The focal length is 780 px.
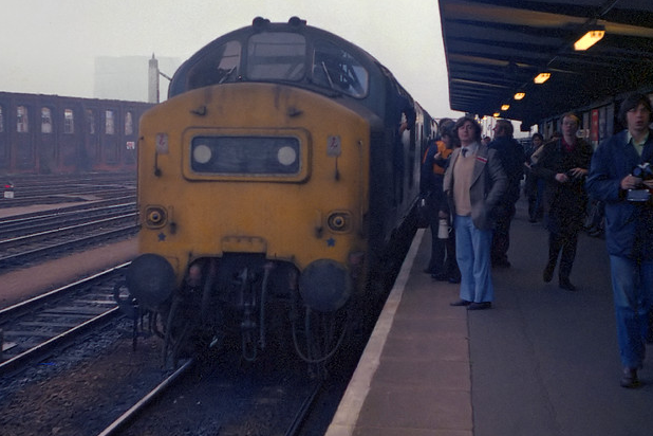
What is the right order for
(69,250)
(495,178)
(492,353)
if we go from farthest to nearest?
(69,250) → (495,178) → (492,353)

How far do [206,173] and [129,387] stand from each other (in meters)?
2.14

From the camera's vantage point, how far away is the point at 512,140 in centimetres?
956

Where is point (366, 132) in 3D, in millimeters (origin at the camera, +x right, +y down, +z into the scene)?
(322, -696, 6364)

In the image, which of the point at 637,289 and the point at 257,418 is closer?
the point at 637,289

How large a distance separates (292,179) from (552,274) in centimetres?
385

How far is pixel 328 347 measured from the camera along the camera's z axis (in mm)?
6646

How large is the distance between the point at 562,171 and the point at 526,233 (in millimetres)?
6669

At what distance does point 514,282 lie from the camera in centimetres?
932

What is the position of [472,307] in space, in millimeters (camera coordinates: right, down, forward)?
(1441, 880, 7813)

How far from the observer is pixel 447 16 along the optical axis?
35.9ft

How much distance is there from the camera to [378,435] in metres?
4.46

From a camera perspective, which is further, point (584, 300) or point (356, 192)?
point (584, 300)

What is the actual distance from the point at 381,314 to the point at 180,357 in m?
1.98

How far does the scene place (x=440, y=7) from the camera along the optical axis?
10.4 metres

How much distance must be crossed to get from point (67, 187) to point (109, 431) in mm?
29015

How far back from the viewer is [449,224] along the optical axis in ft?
30.0

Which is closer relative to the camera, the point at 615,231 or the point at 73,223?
the point at 615,231

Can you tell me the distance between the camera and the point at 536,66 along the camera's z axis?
46.4 feet

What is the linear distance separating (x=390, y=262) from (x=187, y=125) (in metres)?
3.62

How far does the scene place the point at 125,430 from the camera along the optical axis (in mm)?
5964

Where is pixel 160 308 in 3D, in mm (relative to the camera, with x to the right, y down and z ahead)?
(-1416, 769, 6573)

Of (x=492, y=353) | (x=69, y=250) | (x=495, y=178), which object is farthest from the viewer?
(x=69, y=250)
